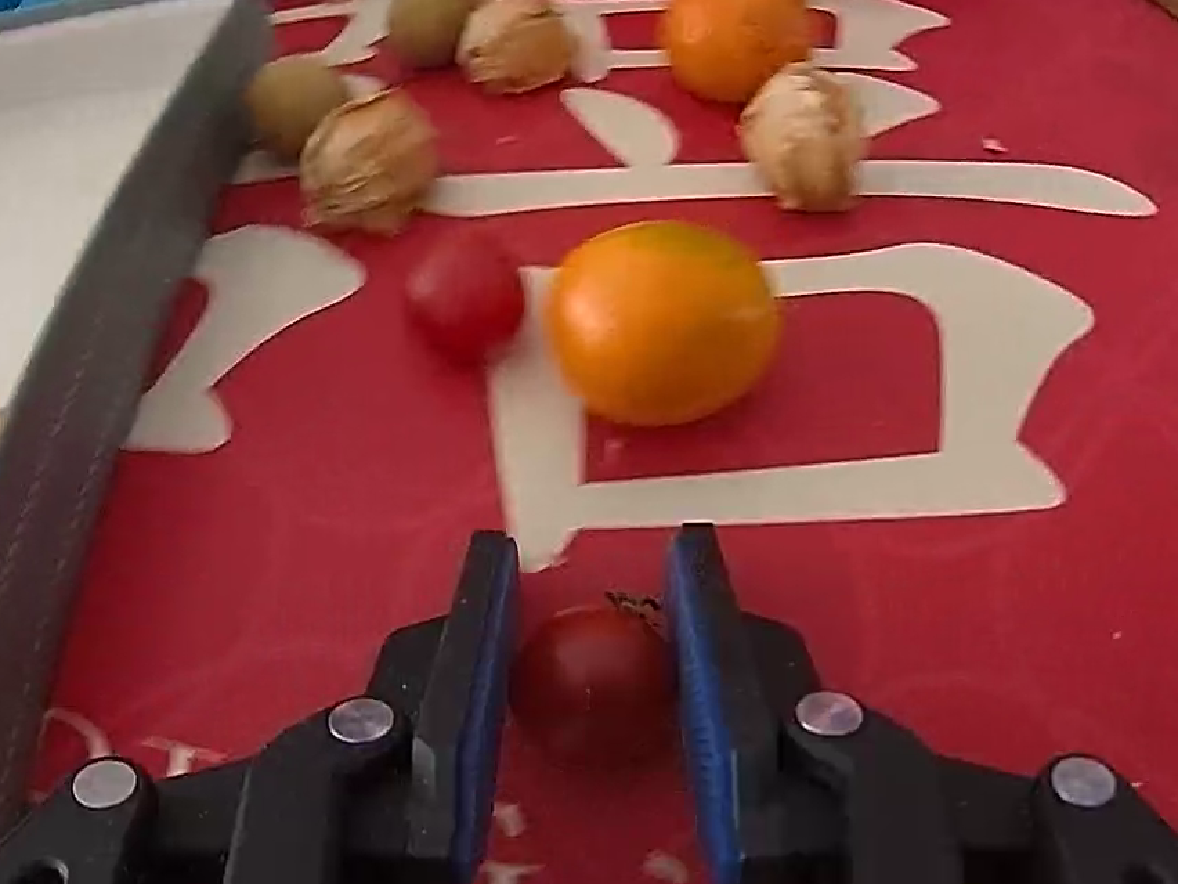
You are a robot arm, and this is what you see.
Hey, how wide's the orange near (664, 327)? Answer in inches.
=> 1.4 in
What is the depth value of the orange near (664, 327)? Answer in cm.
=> 12.6 cm
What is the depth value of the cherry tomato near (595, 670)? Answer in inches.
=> 4.1 in
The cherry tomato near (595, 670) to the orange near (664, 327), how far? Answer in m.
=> 0.051 m
